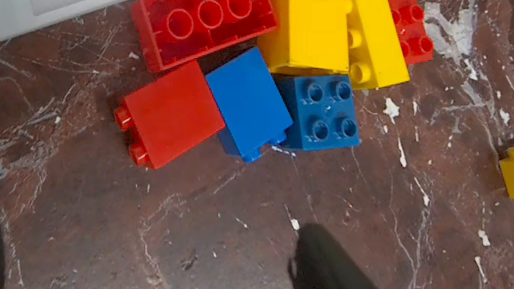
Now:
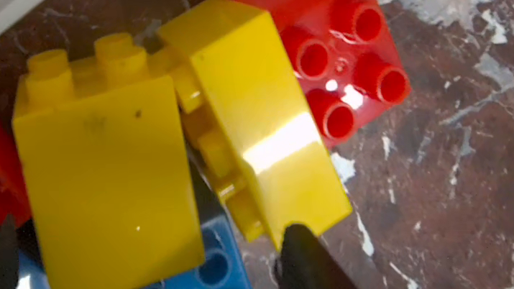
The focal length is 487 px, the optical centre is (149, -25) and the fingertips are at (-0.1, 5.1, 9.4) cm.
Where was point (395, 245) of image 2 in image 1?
[417, 167]
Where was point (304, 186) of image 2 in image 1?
[392, 63]
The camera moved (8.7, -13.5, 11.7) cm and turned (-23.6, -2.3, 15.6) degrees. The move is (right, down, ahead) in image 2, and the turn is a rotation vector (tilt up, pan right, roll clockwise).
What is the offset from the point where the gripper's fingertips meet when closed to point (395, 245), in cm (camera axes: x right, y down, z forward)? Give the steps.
Match in image 1: (417, 167)
Lens distortion: small
Without the rotation = (417, 167) rotated by (23.6, 2.3, -15.6) degrees = (445, -117)
Disparity in y = -117 - 245 = -362 px
Pixels from centre = -117 - (-25) = -92 px
Depth = (focal length * move down - pixels from centre * move ahead) / disparity = (487 * (-13.5) - (-92) * 11.7) / (-362) = (-6574.5 - (-1076.4)) / (-362) = -5498.1 / (-362) = 15.2 cm
Right of the camera ~ 7.7 cm
Down from the camera ~ 7.9 cm
From the fingertips = (right, down, depth) - fingertips = (7.7, 7.9, 15.2) - (-0.1, 5.1, 9.4) = (7.8, 2.8, 5.8) cm
Between the fingers? no
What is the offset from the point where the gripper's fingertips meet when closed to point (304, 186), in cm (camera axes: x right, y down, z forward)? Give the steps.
Match in image 1: (392, 63)
Lens distortion: small
Without the rotation = (392, 63) rotated by (23.6, 2.3, -15.6) degrees = (415, -216)
Disparity in y = -216 - 186 = -402 px
Pixels from centre = -216 - (-25) = -191 px
Depth = (focal length * move down - pixels from centre * move ahead) / disparity = (487 * (-13.5) - (-191) * 11.7) / (-402) = (-6574.5 - (-2234.7)) / (-402) = -4339.8 / (-402) = 10.8 cm
Right of the camera ~ 3.5 cm
Down from the camera ~ 4.4 cm
From the fingertips = (right, down, depth) - fingertips = (3.5, 4.4, 10.8) - (-0.1, 5.1, 9.4) = (3.6, -0.7, 1.4) cm
Between the fingers? no
